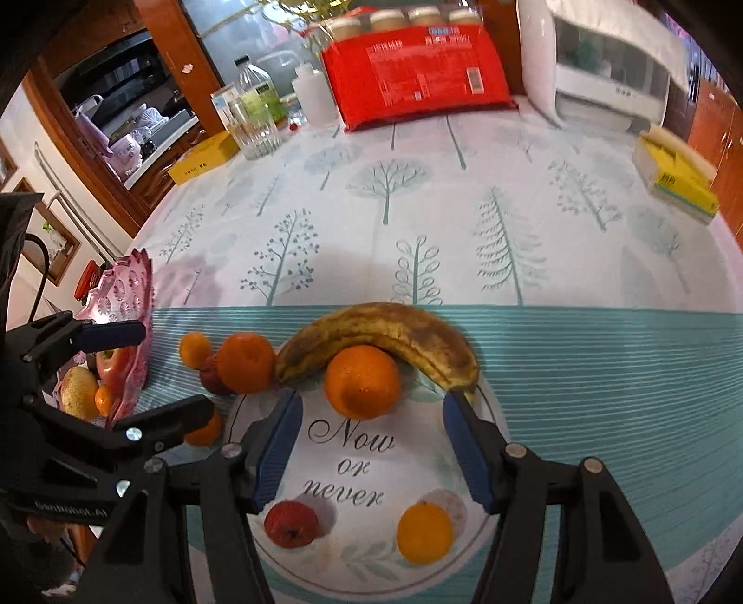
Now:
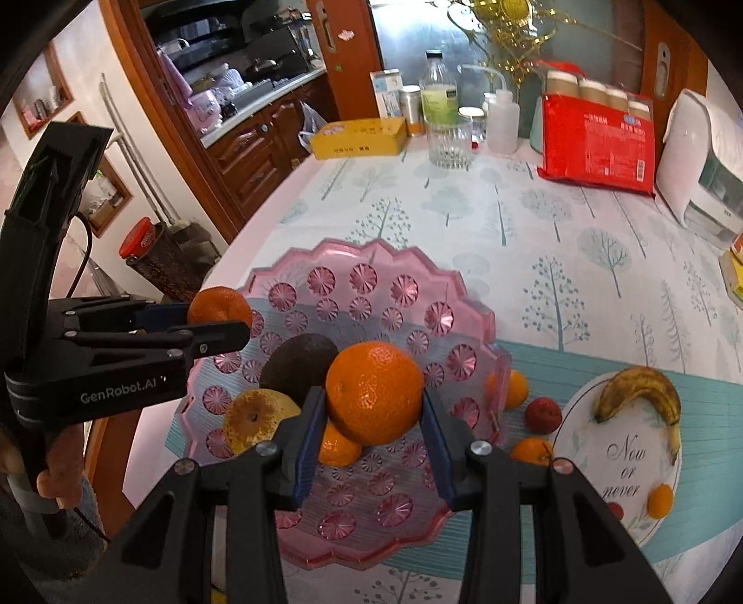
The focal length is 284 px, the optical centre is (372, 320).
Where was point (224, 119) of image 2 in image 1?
[144, 157]
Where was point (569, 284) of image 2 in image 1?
[309, 230]
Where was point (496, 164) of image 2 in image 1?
[305, 137]
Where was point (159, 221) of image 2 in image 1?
[104, 261]
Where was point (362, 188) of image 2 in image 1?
[188, 203]
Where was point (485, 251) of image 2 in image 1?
[239, 227]
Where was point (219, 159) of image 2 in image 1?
[144, 195]
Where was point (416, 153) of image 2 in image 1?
[241, 154]
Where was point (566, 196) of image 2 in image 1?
[367, 140]
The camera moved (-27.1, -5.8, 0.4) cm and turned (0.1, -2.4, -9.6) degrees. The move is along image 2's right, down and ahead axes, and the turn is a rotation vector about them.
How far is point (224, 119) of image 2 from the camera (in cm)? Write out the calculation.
Match in image 1: (144, 157)
Lens distortion: too large to triangulate
Depth ≈ 96.8 cm
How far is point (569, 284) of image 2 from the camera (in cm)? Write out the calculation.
Match in image 1: (309, 230)
Lens distortion: too large to triangulate
Depth ≈ 27.8 cm
